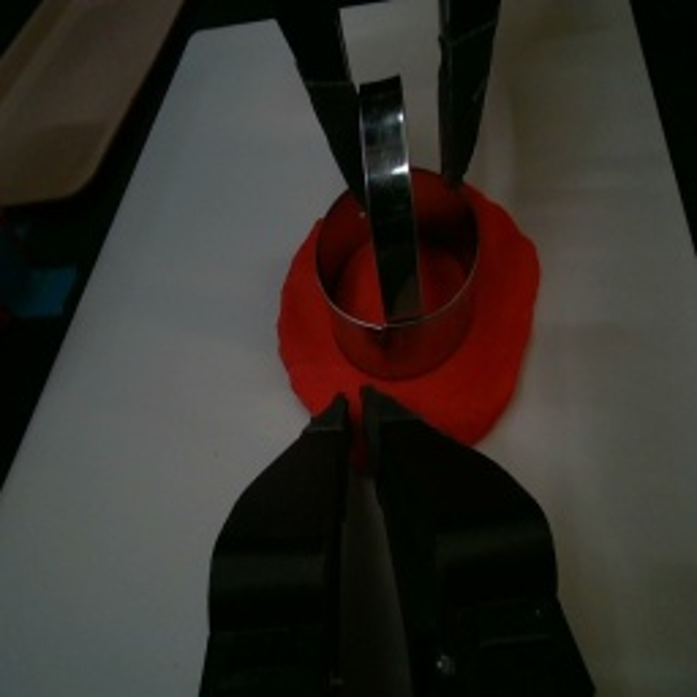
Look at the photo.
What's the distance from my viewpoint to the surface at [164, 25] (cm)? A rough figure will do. 29cm
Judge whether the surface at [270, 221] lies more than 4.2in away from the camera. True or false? True
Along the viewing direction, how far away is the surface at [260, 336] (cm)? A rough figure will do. 19cm
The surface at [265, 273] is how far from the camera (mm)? 198mm
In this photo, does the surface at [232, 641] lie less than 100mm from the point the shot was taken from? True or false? True
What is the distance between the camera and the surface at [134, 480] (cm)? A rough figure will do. 17cm
